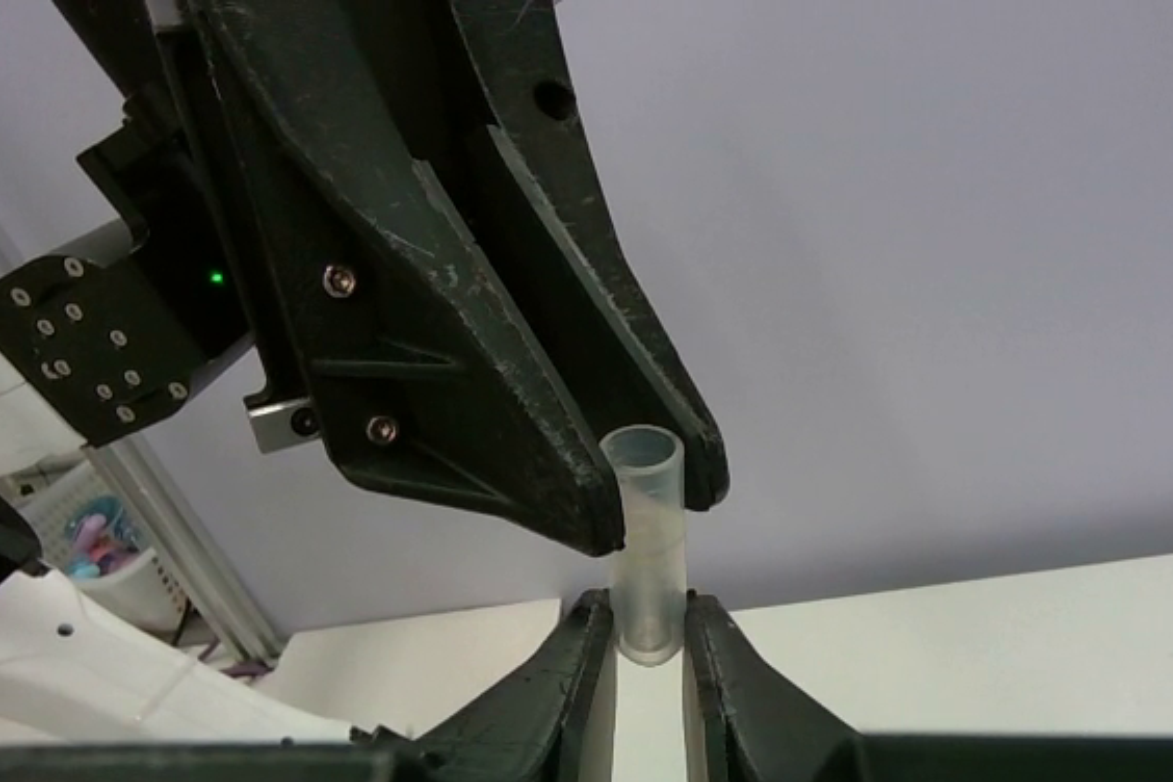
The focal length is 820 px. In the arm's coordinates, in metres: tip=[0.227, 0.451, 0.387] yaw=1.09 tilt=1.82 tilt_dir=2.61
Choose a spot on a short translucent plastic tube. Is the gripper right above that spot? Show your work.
Short translucent plastic tube: pixel (647, 572)
Spot straight below the gripper: (648, 610)
Error right in the image ≈ 0.004 m
Error up in the image ≈ -0.015 m (as if seen from straight overhead; perspective puts the point's pixel above the landing spot)
Image right, in the arm's axes = (cos(yaw), sin(yaw)) = (cos(1.09), sin(1.09)) = (0.462, 0.887)
Image up, in the arm's axes = (-sin(yaw), cos(yaw)) = (-0.887, 0.462)
Move = error right × image right + error up × image up = 0.004 × (0.462, 0.887) + (-0.015) × (-0.887, 0.462) = (0.015, -0.003) m
Goal = tip + move = (0.227, 0.451) + (0.015, -0.003) = (0.242, 0.448) m
Distance to move = √(0.015² + (-0.003)²) = 0.015 m
Lined up (within 0.02 m)? 0.015 < 0.02, so yes
